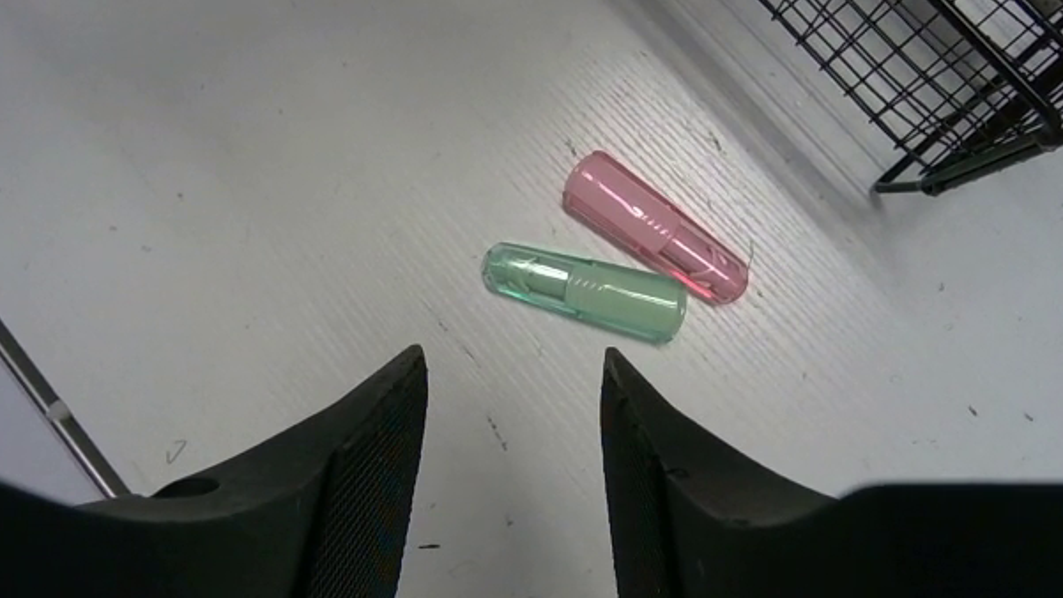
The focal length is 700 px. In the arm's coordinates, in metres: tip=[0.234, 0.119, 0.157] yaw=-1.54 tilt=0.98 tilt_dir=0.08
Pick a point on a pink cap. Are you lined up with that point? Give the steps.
Pink cap: at (609, 197)
Where the gripper would land if it went straight down: (551, 356)
Gap right in the image ≈ 0.024 m
Gap up in the image ≈ 0.065 m
Image right, in the arm's axes = (cos(yaw), sin(yaw)) = (cos(-1.54), sin(-1.54)) = (0.031, -1.000)
Image up, in the arm's axes = (-sin(yaw), cos(yaw)) = (1.000, 0.031)
Move = gap right · image right + gap up · image up = 0.024 · (0.031, -1.000) + 0.065 · (1.000, 0.031) = (0.066, -0.022) m
New position = tip + move = (0.234, 0.119) + (0.066, -0.022) = (0.300, 0.097) m
Length of the move = √(0.066² + (-0.022)²) = 0.070 m
Lined up (within 0.02 m)? 0.070 ≥ 0.02, so no
